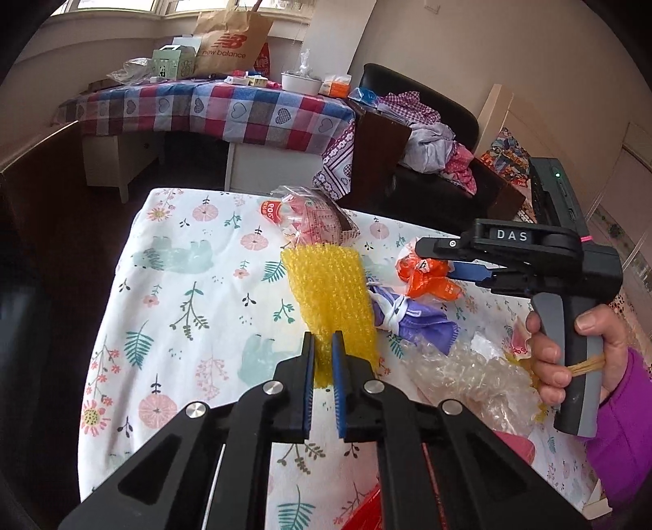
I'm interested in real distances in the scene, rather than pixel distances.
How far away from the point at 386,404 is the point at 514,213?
135.1 cm

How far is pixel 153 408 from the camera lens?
0.324 ft

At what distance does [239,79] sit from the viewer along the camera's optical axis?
0.673 m

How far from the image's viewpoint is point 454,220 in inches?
37.99

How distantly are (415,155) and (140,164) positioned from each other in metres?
1.260

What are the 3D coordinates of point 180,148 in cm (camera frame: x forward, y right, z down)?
(113.0, -82.6, -73.7)

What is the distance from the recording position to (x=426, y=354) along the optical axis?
0.495 feet

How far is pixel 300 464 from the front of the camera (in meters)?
0.106

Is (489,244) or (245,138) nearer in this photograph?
(489,244)

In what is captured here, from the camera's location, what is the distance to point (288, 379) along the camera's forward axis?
0.278ft

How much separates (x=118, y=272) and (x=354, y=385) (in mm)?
179

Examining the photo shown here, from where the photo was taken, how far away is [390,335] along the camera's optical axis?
183mm

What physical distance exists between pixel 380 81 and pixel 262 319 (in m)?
1.366

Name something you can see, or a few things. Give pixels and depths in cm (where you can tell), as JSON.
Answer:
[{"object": "clear snack wrapper", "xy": [309, 224]}, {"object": "checked table", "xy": [215, 114], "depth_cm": 64.6}, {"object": "floral tablecloth", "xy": [183, 285], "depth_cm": 15.9}, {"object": "orange-and-white crumpled bag", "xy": [424, 277], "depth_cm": 20.6}, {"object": "purple cloth", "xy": [412, 321], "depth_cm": 17.1}, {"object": "yellow bubble-wrap sheet", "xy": [330, 294], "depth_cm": 13.7}]

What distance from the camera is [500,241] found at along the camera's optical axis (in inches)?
5.34

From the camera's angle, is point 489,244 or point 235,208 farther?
point 235,208

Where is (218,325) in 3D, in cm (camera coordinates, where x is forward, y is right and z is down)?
(14.9, -6.8, 3.1)

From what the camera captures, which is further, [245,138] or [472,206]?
[472,206]
